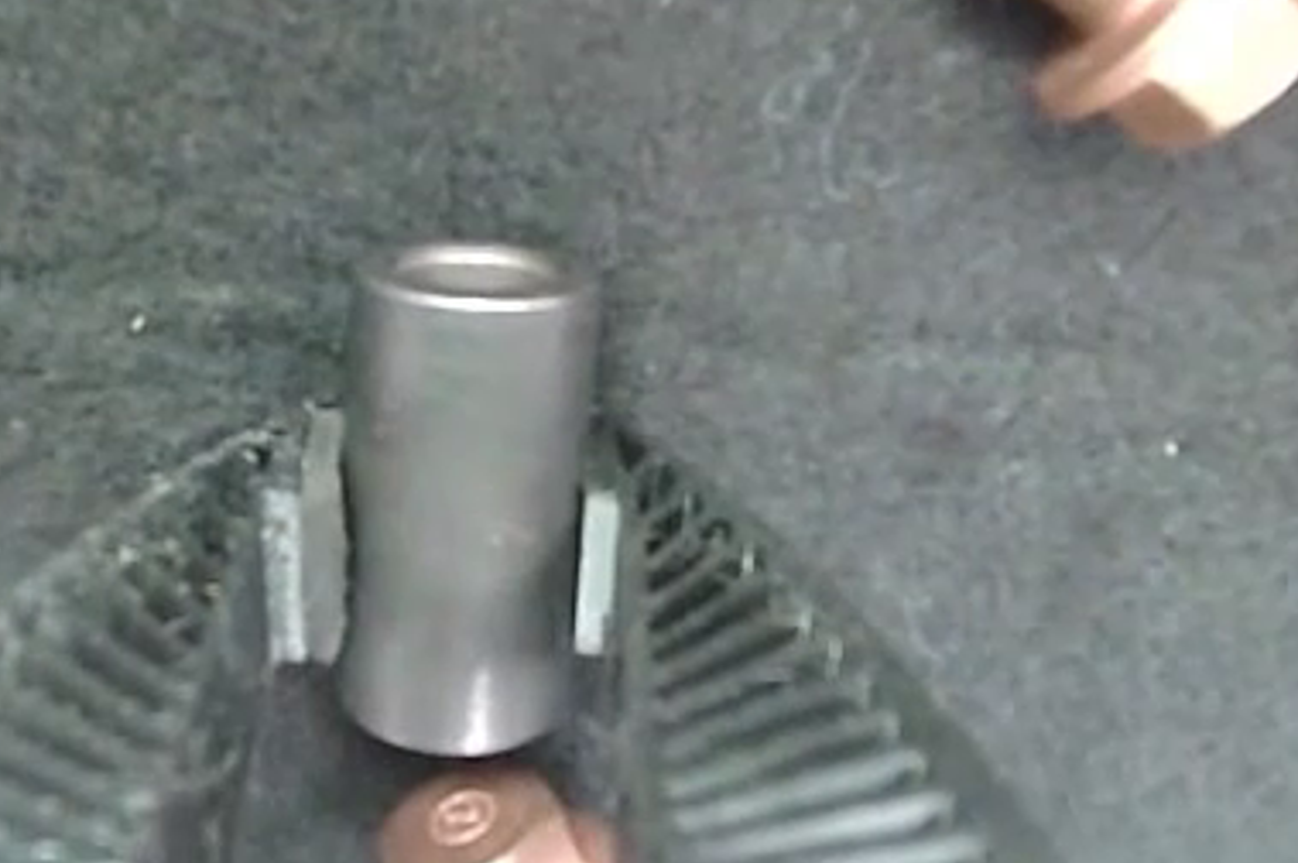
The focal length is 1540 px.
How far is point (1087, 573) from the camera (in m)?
0.120
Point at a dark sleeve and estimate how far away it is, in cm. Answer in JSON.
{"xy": [470, 501], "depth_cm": 10.7}
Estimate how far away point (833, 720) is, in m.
0.093
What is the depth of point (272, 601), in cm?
11.1
